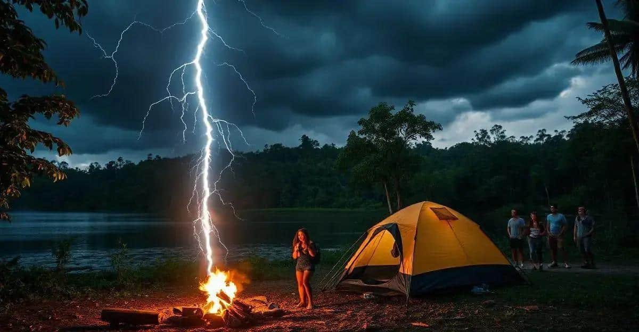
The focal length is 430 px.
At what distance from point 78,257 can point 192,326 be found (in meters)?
20.9

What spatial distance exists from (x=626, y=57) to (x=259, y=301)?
2658cm

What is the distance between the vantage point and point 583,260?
1507cm

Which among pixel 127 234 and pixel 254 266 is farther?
pixel 127 234

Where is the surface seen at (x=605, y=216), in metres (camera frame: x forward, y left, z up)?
(47.09, -31.01, -5.46)

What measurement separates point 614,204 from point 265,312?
2558 inches

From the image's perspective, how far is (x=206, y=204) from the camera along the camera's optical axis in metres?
12.4

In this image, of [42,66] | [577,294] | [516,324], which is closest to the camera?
[42,66]

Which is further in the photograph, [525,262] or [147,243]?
[147,243]

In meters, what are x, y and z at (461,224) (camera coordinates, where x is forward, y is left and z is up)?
(11.01, -3.61, -1.49)

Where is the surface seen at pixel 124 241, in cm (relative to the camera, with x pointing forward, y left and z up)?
(3594, 1617, -629)

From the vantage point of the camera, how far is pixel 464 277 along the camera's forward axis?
10.2m

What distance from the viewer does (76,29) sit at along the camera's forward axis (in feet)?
20.2

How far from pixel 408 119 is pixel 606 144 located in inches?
692

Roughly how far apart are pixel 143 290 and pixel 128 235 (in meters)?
32.7

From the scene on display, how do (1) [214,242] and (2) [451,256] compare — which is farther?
(1) [214,242]

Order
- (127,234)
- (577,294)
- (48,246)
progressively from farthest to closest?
(127,234) → (48,246) → (577,294)

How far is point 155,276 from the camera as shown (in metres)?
13.5

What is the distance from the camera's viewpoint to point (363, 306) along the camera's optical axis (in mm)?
9242

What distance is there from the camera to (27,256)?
87.0ft

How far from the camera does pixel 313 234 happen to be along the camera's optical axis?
42.5 m

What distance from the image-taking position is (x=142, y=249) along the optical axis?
97.6 feet

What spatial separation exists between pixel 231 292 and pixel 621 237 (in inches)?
729
